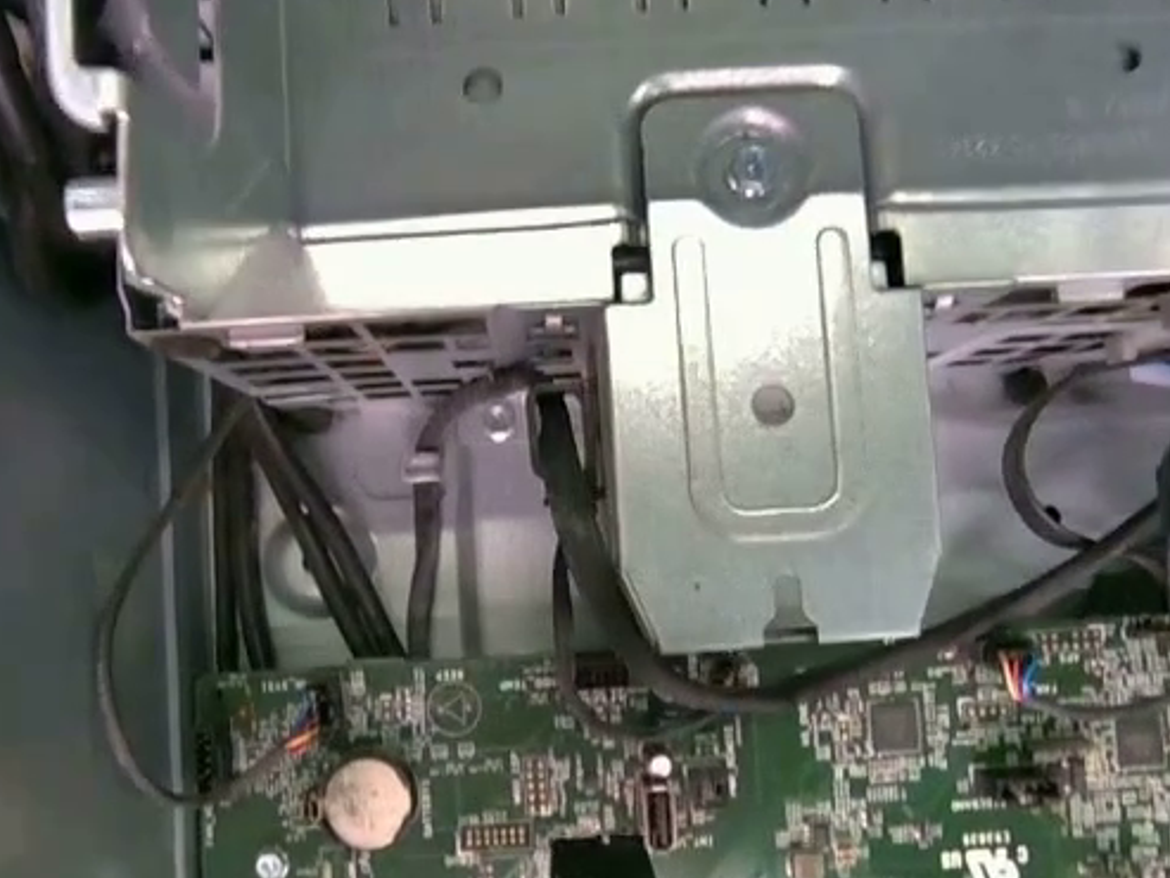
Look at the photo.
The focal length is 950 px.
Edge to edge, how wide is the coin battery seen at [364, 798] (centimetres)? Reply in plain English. The real-world width of the coin battery seen at [364, 798] is close to 1.9 cm.
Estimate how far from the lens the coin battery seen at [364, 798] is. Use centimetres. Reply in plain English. The distance between the lens and the coin battery seen at [364, 798] is 21.1 cm.
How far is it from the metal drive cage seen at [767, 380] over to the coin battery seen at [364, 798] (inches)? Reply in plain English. The distance from the metal drive cage seen at [767, 380] to the coin battery seen at [364, 798] is 5.3 in.
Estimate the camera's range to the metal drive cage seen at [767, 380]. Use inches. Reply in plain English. Relative to the camera, the metal drive cage seen at [767, 380] sits at a depth of 5.5 in.
